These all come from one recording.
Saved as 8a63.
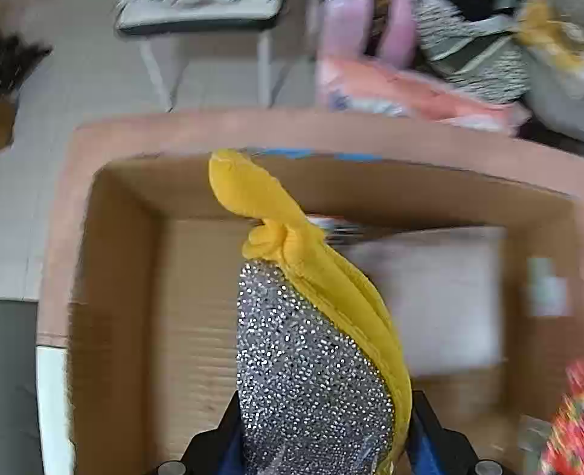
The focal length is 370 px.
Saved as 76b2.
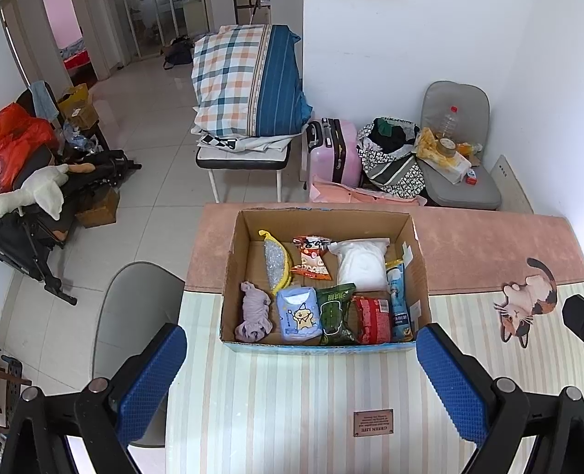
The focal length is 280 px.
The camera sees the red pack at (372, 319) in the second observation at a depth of 18.5 in.
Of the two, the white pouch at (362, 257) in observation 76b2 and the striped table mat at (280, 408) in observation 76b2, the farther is the white pouch.
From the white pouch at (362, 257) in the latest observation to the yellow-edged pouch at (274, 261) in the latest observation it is 6.6 in.
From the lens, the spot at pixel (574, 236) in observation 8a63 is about 8.3 in away.
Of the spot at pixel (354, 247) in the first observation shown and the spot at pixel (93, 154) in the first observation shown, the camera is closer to the spot at pixel (354, 247) in the first observation shown.
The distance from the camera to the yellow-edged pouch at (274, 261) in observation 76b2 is 21.3 in.
